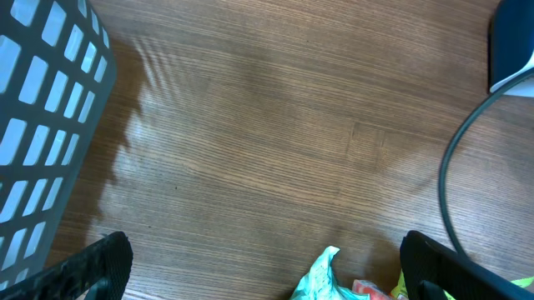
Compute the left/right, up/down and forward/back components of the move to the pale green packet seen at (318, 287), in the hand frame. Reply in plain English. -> Looks like 1.8 inches to the right, 5.7 inches down and 3.7 inches forward.
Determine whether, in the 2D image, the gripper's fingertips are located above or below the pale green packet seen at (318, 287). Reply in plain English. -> The gripper's fingertips appear above the pale green packet seen at (318, 287) in the 2D image.
